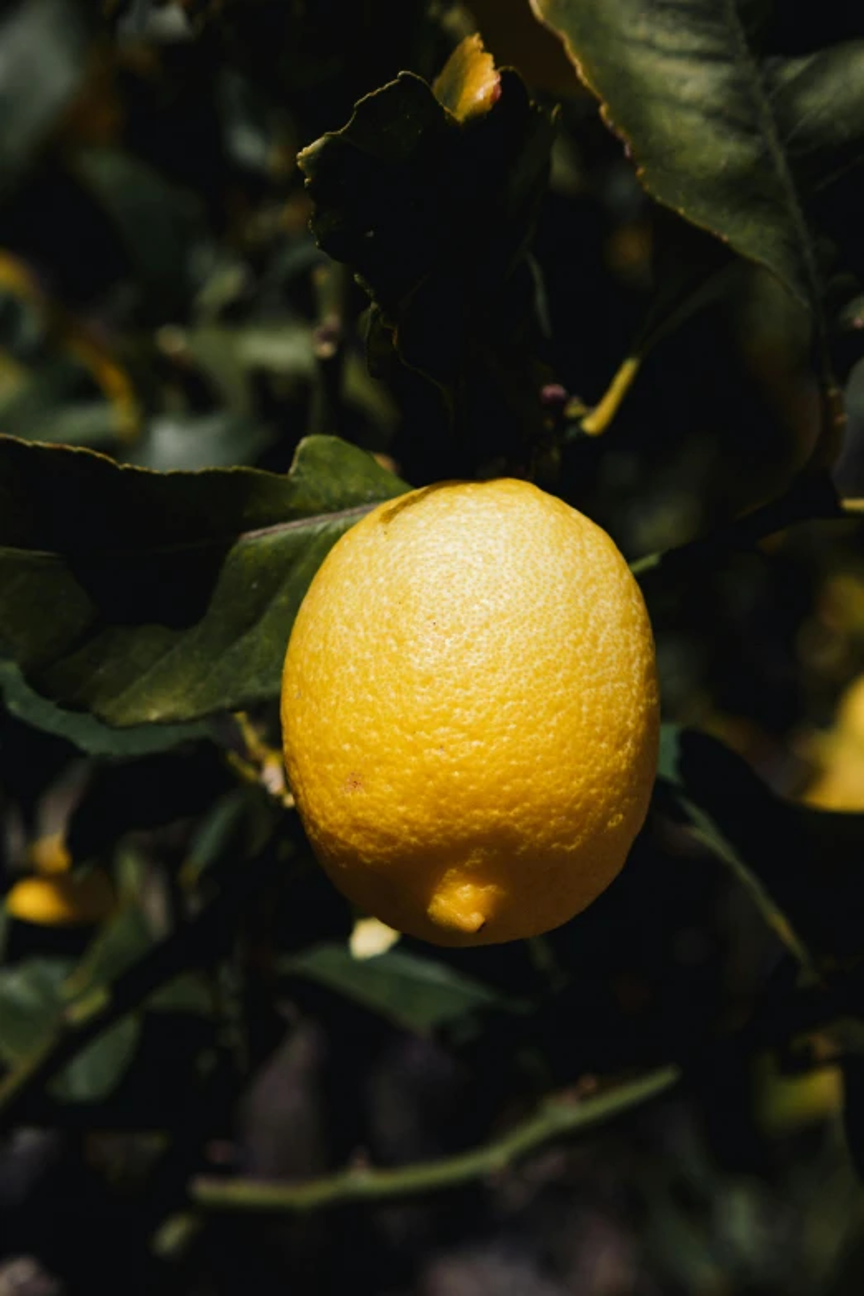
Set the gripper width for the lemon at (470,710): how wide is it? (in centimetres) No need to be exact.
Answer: 6 centimetres
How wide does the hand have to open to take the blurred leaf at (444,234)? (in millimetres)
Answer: 34 millimetres
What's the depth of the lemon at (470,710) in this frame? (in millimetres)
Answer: 278 millimetres
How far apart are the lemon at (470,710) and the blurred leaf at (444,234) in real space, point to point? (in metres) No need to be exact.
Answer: 0.08 metres
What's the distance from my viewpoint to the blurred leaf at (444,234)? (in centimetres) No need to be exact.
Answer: 29 centimetres
